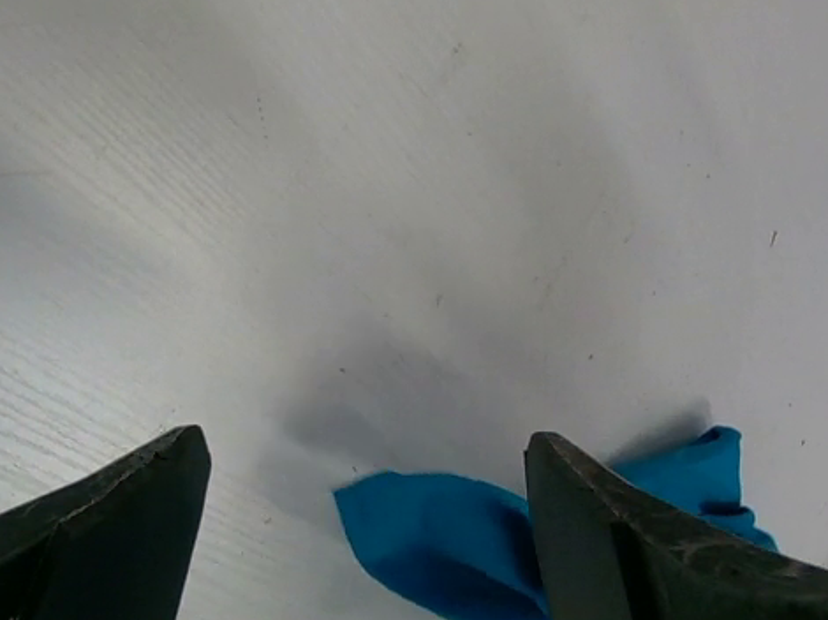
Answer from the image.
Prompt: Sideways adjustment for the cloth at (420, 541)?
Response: Right: 0.8 inches.

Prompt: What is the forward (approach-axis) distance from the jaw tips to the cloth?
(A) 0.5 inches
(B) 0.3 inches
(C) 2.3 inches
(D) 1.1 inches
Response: C

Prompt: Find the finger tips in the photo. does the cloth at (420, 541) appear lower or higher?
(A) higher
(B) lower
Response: B

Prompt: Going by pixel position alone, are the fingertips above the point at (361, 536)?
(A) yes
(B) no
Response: A

